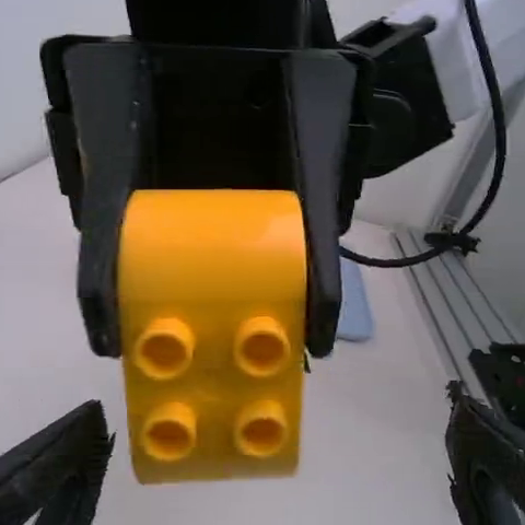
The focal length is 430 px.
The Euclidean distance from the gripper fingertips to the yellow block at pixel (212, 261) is 0.043 m.
